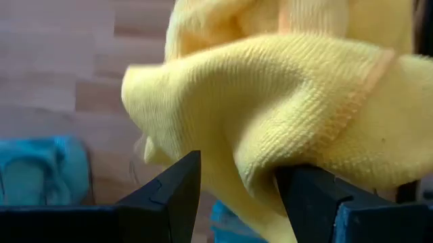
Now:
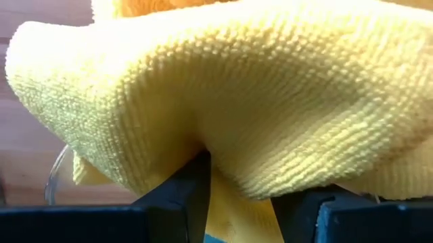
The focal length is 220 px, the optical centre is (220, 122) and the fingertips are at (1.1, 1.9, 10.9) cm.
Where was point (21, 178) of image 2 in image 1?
[103, 171]
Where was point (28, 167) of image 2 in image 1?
[108, 163]
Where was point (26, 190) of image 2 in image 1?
[104, 179]
